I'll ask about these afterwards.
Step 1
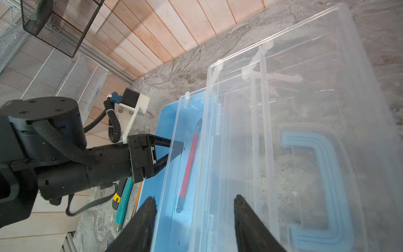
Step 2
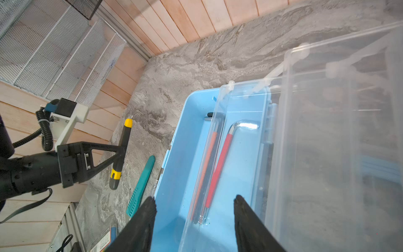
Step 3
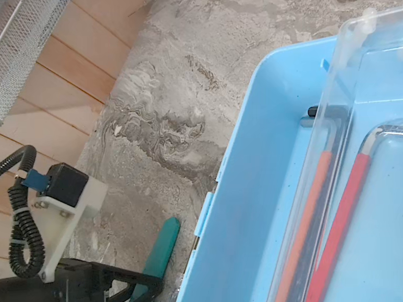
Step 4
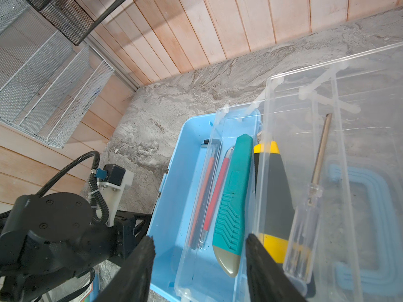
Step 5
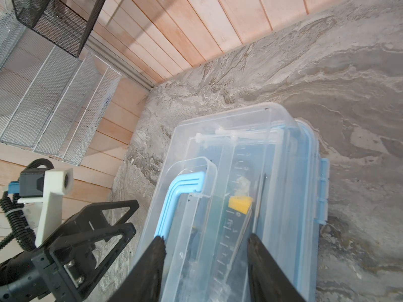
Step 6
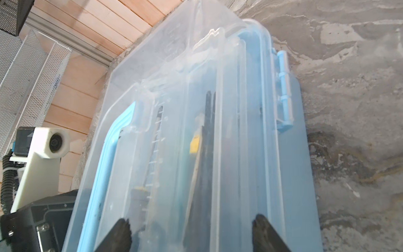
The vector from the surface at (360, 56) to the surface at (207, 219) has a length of 17.2 centimeters.
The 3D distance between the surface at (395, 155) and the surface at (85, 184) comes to 22.3 centimeters.
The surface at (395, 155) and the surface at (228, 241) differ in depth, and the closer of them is the surface at (228, 241).
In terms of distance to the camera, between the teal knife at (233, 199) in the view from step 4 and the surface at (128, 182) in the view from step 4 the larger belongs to the surface at (128, 182) in the view from step 4.
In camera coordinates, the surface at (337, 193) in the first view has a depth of 16.1 centimeters.
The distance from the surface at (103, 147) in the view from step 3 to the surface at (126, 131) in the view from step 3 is 6.1 centimeters.
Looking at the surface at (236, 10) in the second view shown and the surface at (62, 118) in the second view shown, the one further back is the surface at (236, 10) in the second view shown.
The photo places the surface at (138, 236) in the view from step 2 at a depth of 6.5 centimeters.
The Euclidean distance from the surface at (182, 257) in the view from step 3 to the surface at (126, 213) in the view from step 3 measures 14.3 centimeters.
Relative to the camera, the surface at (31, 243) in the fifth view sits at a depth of 21.2 centimeters.
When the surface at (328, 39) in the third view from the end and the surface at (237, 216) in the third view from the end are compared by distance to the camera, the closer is the surface at (237, 216) in the third view from the end.
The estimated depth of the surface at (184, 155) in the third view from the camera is 44.6 centimeters.
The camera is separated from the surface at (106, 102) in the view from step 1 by 23.7 centimeters.
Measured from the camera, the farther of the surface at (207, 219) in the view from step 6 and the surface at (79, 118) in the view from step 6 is the surface at (79, 118) in the view from step 6.
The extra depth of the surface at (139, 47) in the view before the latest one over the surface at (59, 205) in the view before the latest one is 35.0 centimeters.
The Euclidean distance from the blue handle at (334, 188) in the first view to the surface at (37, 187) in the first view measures 36.5 centimeters.
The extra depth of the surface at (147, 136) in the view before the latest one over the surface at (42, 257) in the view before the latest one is 39.2 centimeters.
